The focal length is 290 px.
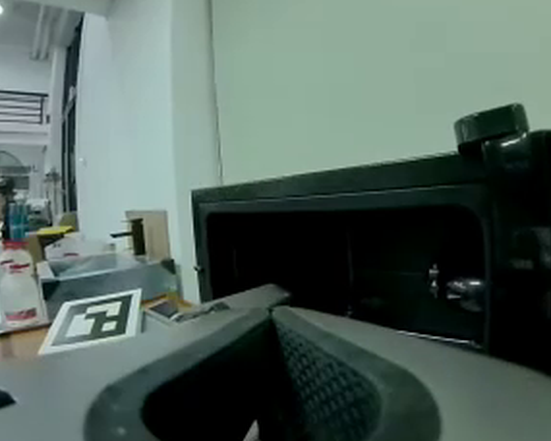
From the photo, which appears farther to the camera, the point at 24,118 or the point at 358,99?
the point at 24,118

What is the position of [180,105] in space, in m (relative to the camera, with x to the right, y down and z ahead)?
(-0.421, -0.500, 1.180)

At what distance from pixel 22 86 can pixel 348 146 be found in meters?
7.082

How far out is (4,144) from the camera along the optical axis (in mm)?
4437

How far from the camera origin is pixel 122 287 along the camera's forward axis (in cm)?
102.6

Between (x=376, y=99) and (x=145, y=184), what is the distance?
1161 millimetres

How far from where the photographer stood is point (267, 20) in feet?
3.215

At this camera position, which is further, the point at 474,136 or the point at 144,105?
the point at 144,105

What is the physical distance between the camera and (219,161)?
1.309m

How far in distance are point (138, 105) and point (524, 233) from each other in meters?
1.680

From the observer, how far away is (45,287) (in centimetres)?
82.9

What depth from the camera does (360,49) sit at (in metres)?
0.753

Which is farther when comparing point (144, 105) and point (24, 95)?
point (24, 95)

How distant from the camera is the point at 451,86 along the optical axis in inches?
24.00

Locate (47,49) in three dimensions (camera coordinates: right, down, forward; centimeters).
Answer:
(-500.2, -353.7, 461.7)

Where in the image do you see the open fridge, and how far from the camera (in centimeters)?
(416, 244), 47.9 centimeters

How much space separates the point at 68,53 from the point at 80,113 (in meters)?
3.784

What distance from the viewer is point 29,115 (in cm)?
469.3
